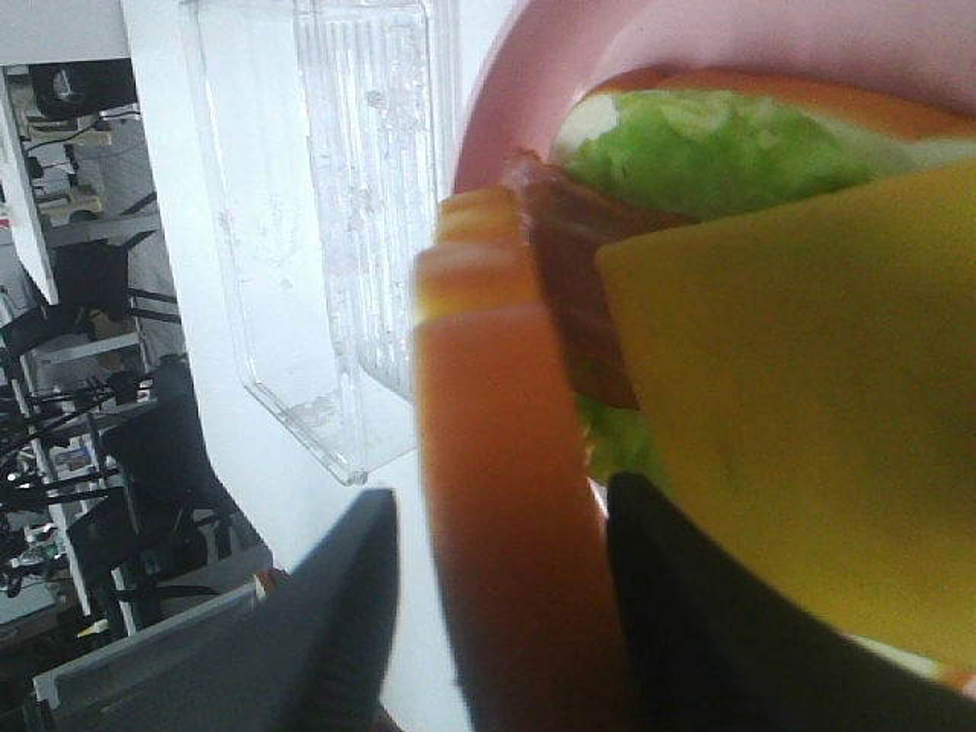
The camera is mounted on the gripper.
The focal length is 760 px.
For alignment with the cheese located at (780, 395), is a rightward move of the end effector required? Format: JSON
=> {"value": true}
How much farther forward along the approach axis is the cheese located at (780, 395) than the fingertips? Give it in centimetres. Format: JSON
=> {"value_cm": 2.7}
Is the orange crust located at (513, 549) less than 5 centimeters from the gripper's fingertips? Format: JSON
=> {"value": true}
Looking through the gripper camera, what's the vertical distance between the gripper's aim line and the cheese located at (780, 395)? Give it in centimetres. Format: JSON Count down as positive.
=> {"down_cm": -1.1}
